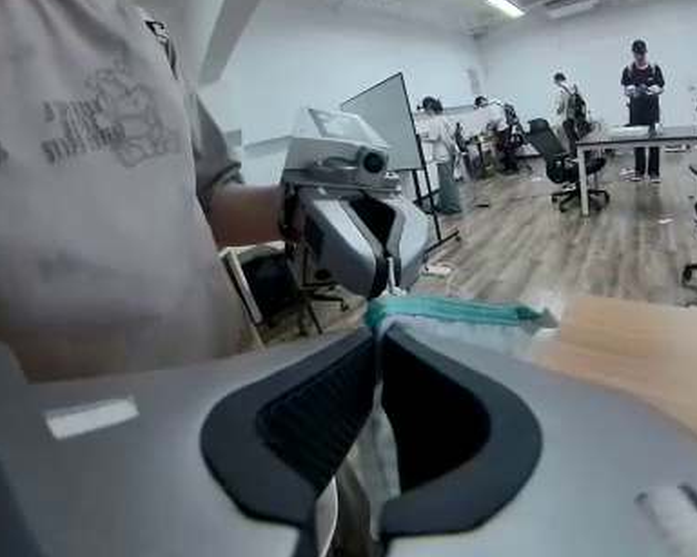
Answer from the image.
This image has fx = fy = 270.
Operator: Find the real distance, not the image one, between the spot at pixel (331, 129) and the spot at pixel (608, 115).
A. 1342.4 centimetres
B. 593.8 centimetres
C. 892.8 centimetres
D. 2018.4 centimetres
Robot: B.
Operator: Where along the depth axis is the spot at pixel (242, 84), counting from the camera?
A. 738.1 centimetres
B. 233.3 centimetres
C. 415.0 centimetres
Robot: B.
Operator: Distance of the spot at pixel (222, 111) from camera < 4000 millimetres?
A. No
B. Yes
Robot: B.
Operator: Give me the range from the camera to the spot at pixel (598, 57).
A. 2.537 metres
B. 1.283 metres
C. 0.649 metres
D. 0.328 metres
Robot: A.
